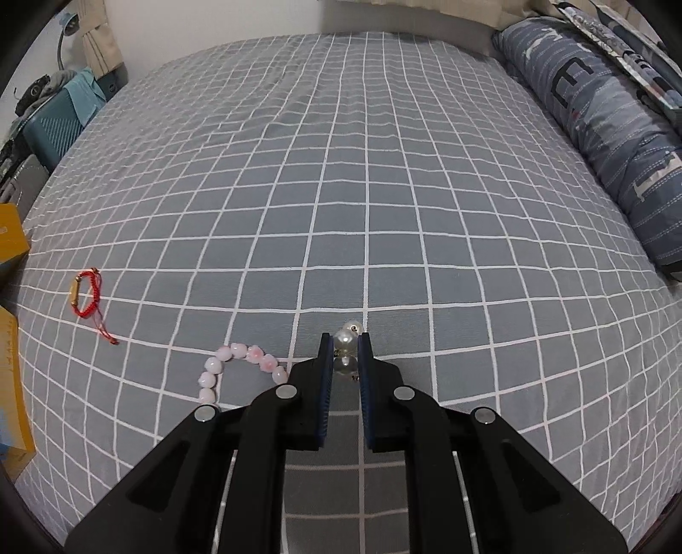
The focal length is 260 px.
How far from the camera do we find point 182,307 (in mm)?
188

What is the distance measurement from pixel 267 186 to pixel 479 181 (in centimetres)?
25.9

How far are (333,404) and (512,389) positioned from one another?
13.4 centimetres

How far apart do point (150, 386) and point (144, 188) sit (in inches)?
11.06

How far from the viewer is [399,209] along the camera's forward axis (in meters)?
0.251

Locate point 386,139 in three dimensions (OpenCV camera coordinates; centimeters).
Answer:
(5.4, -19.2, 32.7)

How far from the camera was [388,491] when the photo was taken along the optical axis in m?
0.123

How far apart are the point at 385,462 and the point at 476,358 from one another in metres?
0.098

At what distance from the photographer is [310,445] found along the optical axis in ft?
0.207

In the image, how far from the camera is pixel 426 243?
228 mm

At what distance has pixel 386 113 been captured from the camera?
37.1 cm

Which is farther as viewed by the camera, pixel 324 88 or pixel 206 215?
pixel 324 88

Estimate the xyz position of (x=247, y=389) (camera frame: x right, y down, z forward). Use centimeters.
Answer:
(-6.8, 7.5, 15.7)

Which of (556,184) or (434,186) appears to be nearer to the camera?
(434,186)

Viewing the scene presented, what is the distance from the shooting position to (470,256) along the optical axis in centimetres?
22.2

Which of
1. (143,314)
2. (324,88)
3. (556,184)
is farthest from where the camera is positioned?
(324,88)

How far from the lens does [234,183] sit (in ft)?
0.885

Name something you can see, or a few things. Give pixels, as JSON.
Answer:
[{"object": "teal case", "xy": [51, 128]}, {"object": "pink bead bracelet", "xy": [239, 367]}, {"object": "gold tube", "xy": [88, 294]}]
